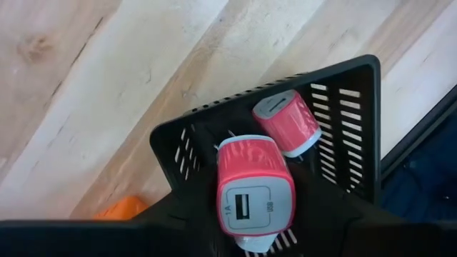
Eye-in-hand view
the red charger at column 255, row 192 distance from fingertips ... 3 cm.
